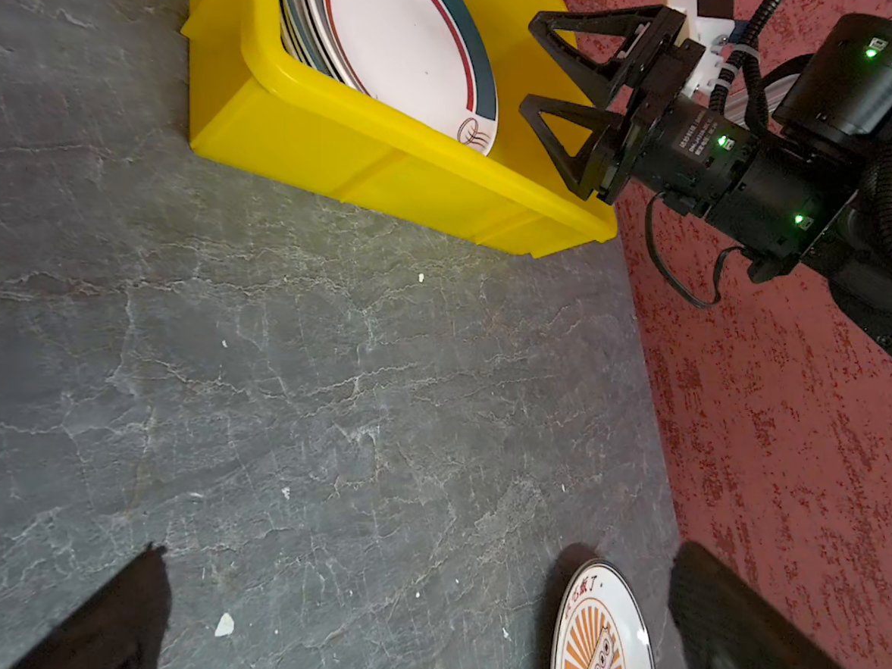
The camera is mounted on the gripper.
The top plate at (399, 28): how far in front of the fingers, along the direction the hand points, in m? Approximately 0.36 metres.
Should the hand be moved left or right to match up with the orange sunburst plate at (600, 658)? Right.
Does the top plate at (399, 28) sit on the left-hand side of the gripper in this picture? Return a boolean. True
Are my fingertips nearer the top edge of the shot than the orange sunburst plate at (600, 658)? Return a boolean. True.
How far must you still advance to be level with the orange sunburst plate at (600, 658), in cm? Approximately 19 centimetres.
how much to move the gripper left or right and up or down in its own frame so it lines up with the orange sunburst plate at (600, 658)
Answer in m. Right 0.15 metres, then down 0.37 metres.
